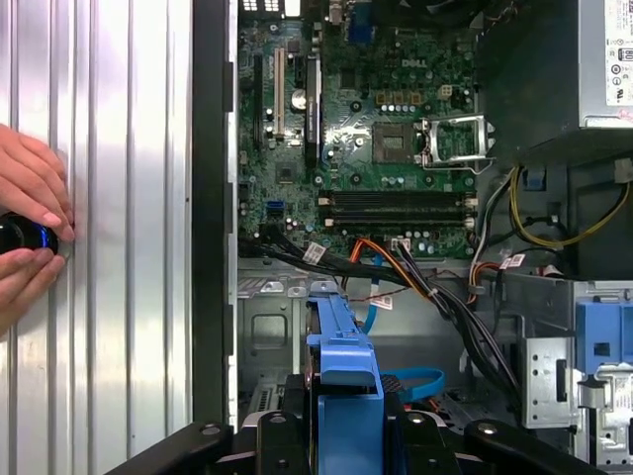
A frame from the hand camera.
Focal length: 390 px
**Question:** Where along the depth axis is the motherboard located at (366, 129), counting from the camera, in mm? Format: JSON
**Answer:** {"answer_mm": 402}

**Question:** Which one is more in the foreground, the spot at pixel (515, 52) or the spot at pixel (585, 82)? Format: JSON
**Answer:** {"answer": "spot at pixel (585, 82)"}

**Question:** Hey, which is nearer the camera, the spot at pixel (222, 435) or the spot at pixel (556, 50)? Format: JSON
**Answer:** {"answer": "spot at pixel (222, 435)"}

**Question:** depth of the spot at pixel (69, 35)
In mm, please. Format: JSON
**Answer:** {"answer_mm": 408}

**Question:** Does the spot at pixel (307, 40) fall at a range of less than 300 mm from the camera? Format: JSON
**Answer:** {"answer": false}

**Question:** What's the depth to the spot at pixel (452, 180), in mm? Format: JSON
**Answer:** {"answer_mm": 405}

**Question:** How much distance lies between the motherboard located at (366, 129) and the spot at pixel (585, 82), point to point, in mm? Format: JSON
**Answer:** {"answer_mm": 189}

